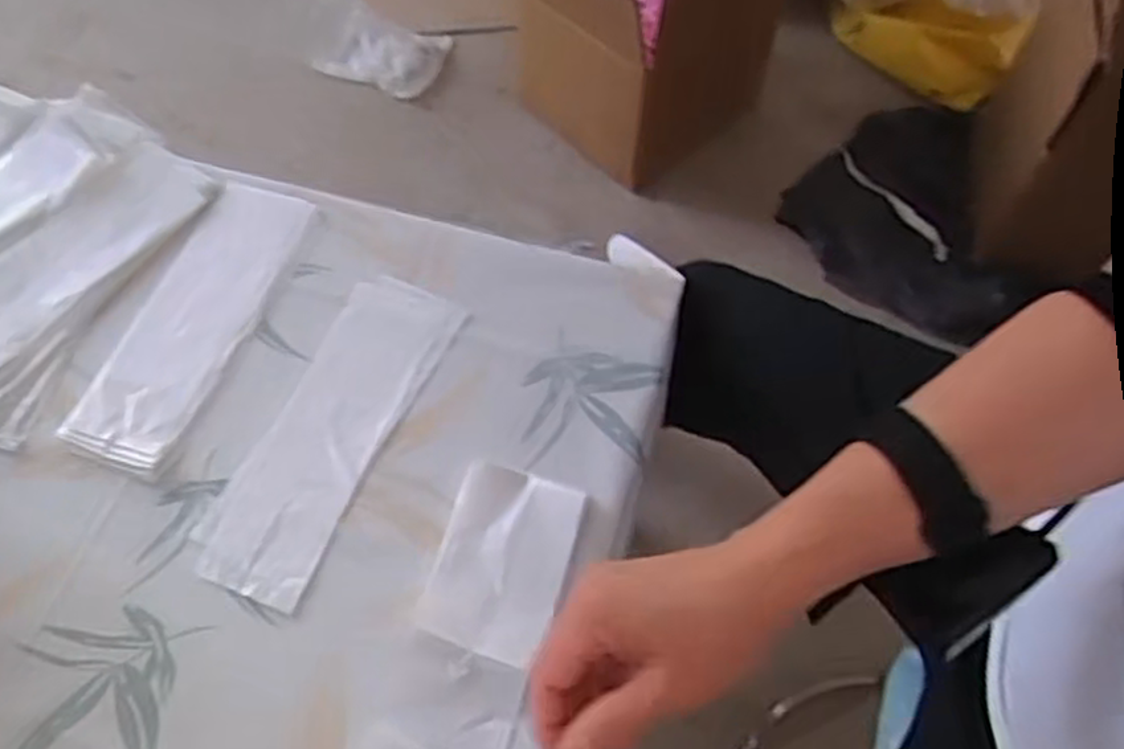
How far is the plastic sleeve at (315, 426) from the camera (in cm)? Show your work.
Endpoints: (413, 285), (234, 592)
Actual size ≈ 26.1 cm
Size in pixels = √((413 - 234)² + (592 - 285)²) = 355 px
Focal length ≈ 900 px
Distance from the camera = focal length × actual size / size in pixels = 900 × 26.1 / 355 = 66.2 cm
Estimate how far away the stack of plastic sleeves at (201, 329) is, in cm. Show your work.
Endpoints: (282, 193), (101, 459)
Actual size ≈ 25.2 cm
Size in pixels = √((282 - 101)² + (459 - 193)²) = 322 px
Distance from the camera = focal length × actual size / size in pixels = 900 × 25.2 / 322 = 70.4 cm
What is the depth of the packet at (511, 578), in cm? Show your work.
Endpoints: (533, 475), (468, 654)
Actual size ≈ 12.5 cm
Size in pixels = √((533 - 468)² + (654 - 475)²) = 190 px
Distance from the camera = focal length × actual size / size in pixels = 900 × 12.5 / 190 = 59.2 cm
